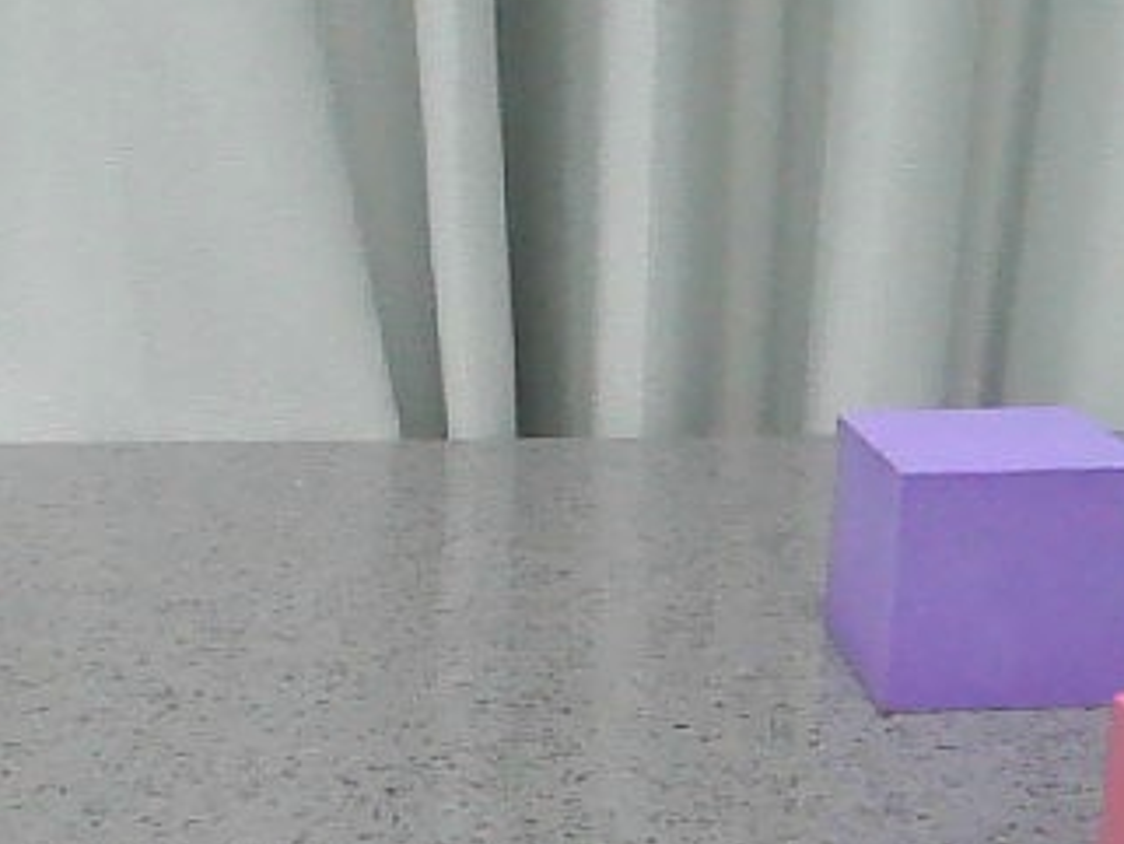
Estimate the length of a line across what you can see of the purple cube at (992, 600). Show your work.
Physical size ~ 7.6 cm
Endpoints: (992, 411), (992, 705)
Size in the image = 705 - 411 = 294 px
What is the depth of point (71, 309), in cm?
64.1
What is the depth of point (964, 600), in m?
0.401
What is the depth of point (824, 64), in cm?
64.8
